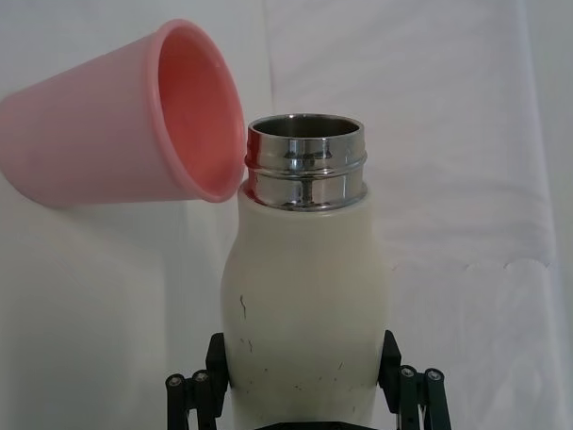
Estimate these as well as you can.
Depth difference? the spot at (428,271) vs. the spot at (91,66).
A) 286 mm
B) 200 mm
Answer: A)
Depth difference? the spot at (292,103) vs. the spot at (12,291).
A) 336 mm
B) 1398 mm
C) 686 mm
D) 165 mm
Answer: A)
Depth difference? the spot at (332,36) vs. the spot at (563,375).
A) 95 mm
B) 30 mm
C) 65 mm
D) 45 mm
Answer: A)
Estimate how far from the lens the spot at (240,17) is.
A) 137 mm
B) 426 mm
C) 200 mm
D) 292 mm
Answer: B)
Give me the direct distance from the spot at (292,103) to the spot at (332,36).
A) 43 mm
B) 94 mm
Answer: B)
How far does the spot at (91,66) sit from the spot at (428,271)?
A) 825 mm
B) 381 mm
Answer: B)
